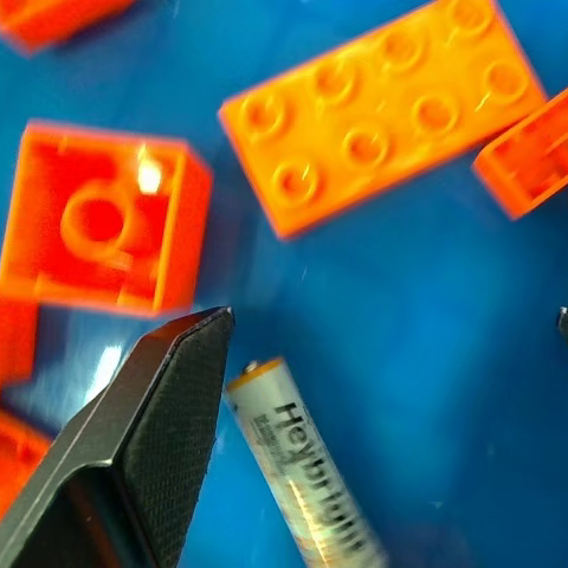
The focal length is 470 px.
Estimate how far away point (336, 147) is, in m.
0.096
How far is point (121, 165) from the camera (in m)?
0.090
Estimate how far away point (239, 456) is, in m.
0.104
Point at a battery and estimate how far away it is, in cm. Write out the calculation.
Pixel: (330, 531)
Endpoints: (271, 489), (330, 458)
Size in pixels = sqrt((330 - 271)^2 + (489 - 458)^2) = 67 px
Physical size: about 1.4 cm
Depth = focal length * physical size / size in pixels = 470 * 1.4 / 67 = 9.8 cm
